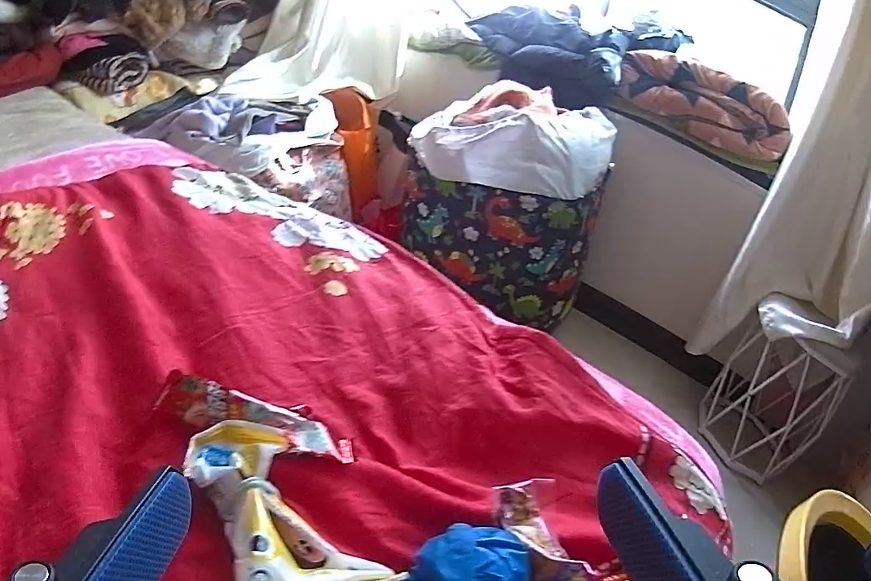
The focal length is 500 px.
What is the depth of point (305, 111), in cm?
134.5
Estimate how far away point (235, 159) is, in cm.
115.2
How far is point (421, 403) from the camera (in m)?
0.317
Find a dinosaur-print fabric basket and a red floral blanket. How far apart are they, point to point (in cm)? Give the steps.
Dinosaur-print fabric basket: at (516, 248), depth ≈ 114.5 cm
Red floral blanket: at (28, 307), depth ≈ 30.5 cm
Difference across the image ≈ 60.2 cm
Depth difference = 114.5 - 30.5 = 84.0 cm
Distance = √(difference across the image² + depth difference²) = √(60.2² + 84.0²) = 103.3 cm
